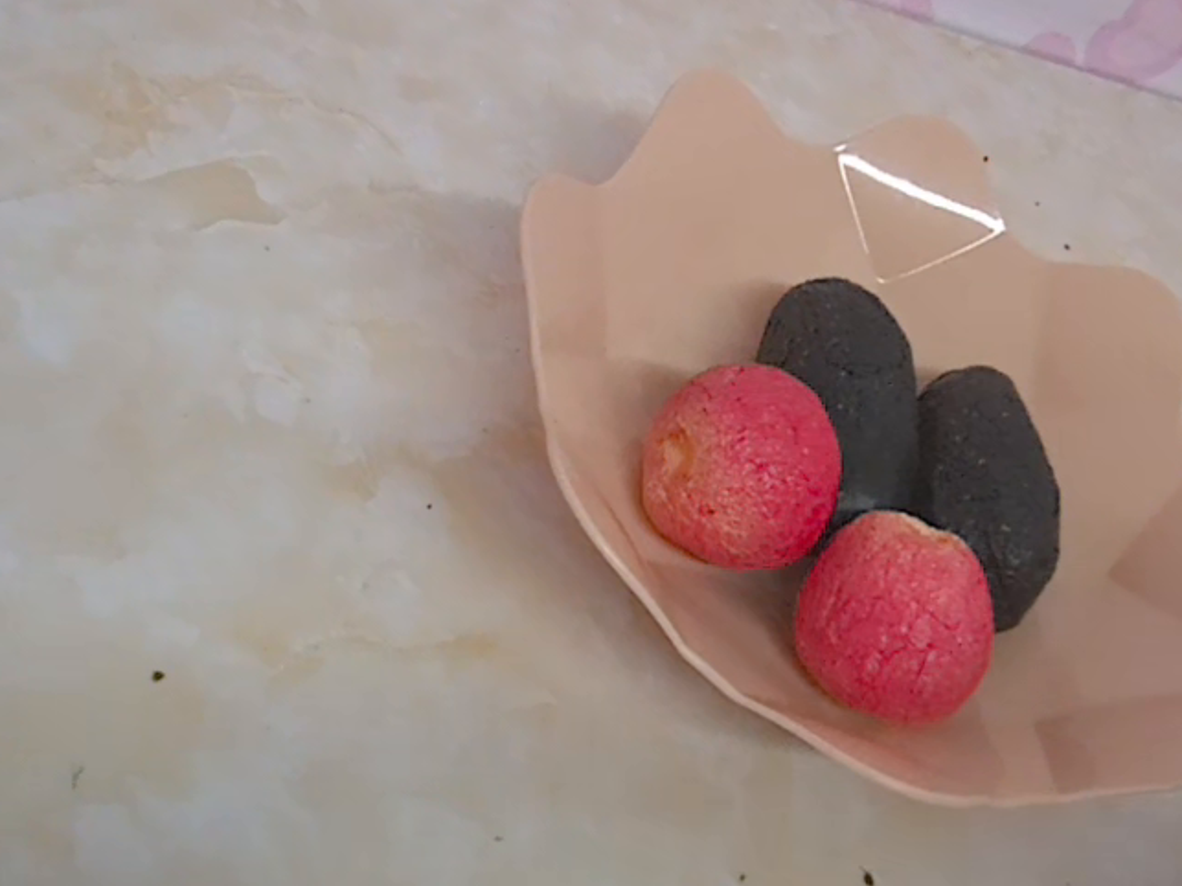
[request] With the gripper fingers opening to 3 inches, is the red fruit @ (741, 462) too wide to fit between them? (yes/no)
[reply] no
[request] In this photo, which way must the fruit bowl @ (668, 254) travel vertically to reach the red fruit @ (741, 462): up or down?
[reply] down
